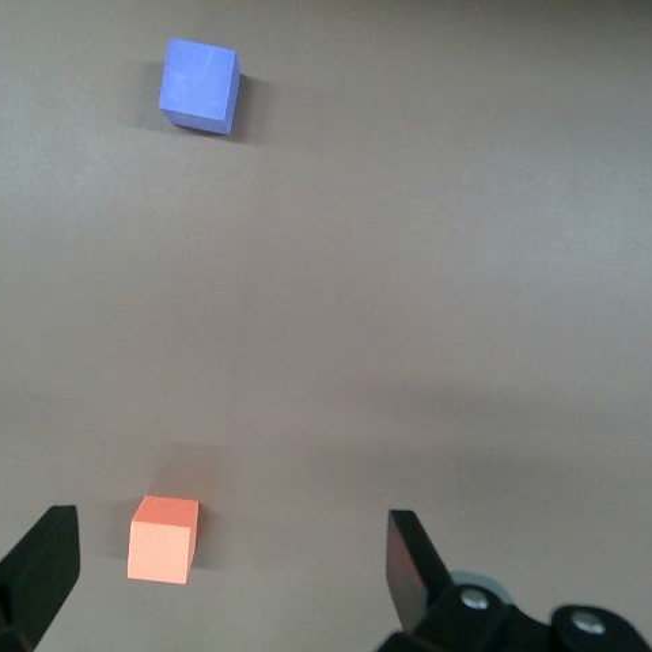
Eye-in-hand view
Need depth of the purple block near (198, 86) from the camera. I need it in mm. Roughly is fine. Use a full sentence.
From where the picture was taken, the purple block near (198, 86) is about 458 mm away.
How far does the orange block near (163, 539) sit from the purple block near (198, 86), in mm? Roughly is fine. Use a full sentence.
The segment joining the purple block near (198, 86) and the orange block near (163, 539) has a length of 433 mm.
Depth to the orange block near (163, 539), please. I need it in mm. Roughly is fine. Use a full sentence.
The distance between the lens and the orange block near (163, 539) is 526 mm.
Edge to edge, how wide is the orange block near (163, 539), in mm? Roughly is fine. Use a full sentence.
Side to side, the width of the orange block near (163, 539) is about 67 mm.
